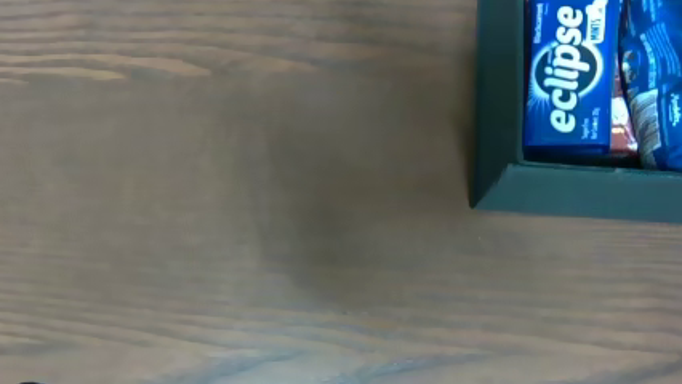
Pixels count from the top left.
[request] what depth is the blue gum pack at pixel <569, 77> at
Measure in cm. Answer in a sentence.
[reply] From the viewpoint of this photo, the blue gum pack at pixel <569, 77> is 26.1 cm away.
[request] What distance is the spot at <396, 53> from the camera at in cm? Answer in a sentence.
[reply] From where the picture was taken, the spot at <396, 53> is about 35.2 cm away.
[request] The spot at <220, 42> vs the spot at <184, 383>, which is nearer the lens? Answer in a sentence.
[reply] Looking at the spot at <220, 42> and the spot at <184, 383>, what sits nearer the lens is the spot at <184, 383>.
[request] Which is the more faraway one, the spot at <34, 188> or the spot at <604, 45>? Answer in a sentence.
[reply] Between the spot at <34, 188> and the spot at <604, 45>, the one lying at greater depth is the spot at <34, 188>.
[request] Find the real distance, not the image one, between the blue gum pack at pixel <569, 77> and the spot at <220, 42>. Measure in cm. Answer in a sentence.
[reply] Measured in 3D, the distance from the blue gum pack at pixel <569, 77> to the spot at <220, 42> is 21.9 cm.
